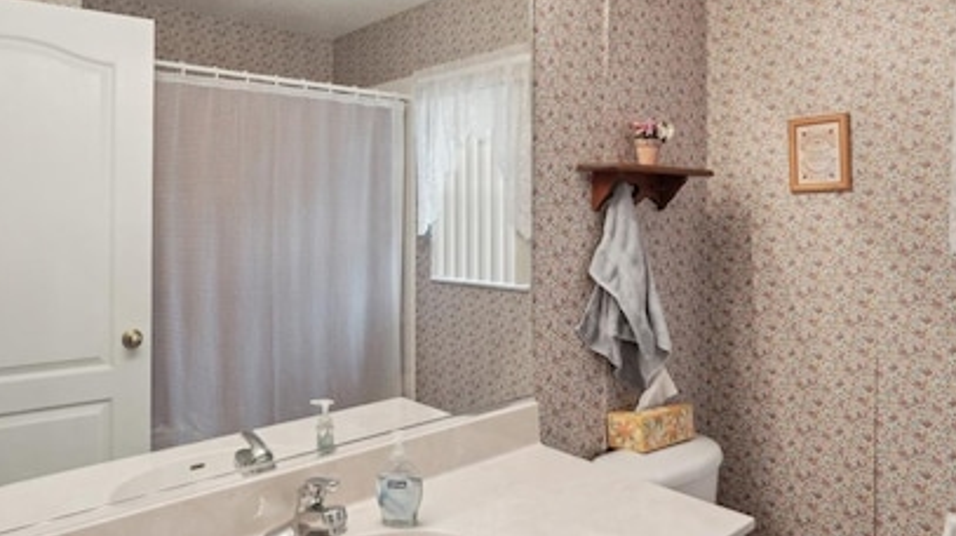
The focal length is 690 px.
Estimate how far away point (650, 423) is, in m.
1.792
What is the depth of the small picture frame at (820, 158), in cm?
190.7
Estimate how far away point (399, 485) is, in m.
1.158
